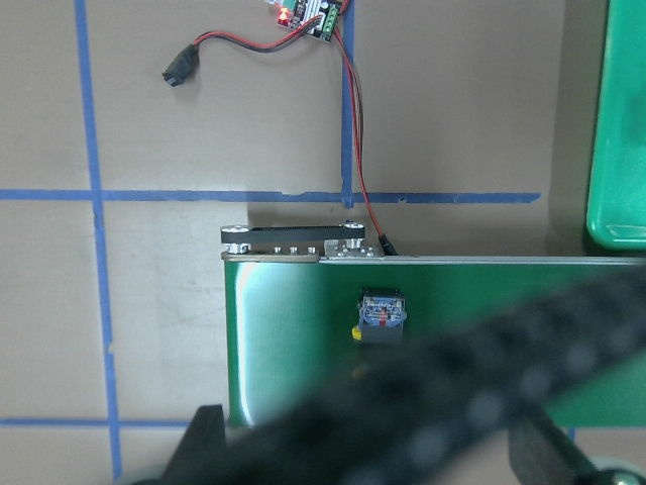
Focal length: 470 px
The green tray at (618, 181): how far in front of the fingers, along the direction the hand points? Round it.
12 in
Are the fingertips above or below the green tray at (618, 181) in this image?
below
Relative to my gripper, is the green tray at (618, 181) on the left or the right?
right
